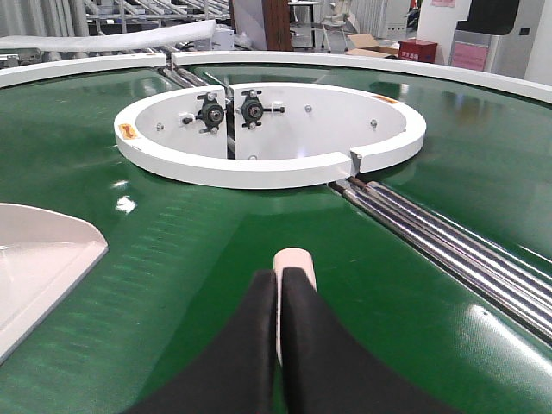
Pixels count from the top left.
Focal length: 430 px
what is distance of pixel (105,133) to the camera
Tell me briefly.

Roughly 88.5 cm.

How far do you reckon pixel (65,111) is from pixel (180,179)? Tell me briefly.

It's about 50.5 cm.

Tell me the distance from the viewpoint to pixel (276,306). Tell me briefly.

Maybe 10.5 cm.

What's the range from the camera to pixel (400,79)? Tell me briefly.

It's roughly 145.5 cm from the lens.

